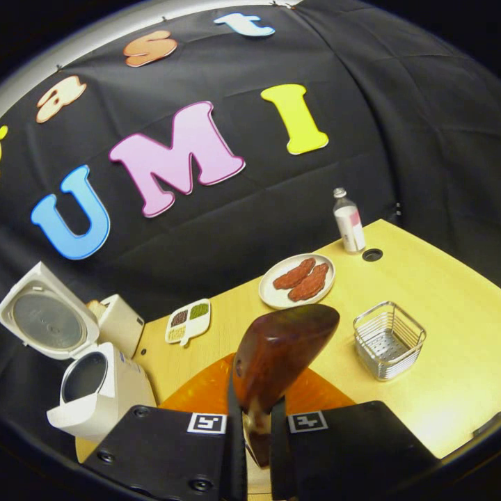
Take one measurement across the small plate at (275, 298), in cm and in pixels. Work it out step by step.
True size ~ 20.9 cm
Edges: (259, 288), (334, 273)
Size in the image = sqrt((334 - 259)**2 + (288 - 273)**2) = 76 px
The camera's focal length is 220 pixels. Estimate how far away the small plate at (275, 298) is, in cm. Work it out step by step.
Distance from the camera = focal length * true size / size in the image = 220 * 20.9 / 76 = 60.5 cm
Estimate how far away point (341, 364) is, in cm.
32.1
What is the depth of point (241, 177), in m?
0.668
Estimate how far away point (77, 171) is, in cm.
50.7
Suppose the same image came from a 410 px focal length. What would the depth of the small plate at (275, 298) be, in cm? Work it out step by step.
Distance from the camera = focal length * true size / size in the image = 410 * 20.9 / 76 = 112.8 cm
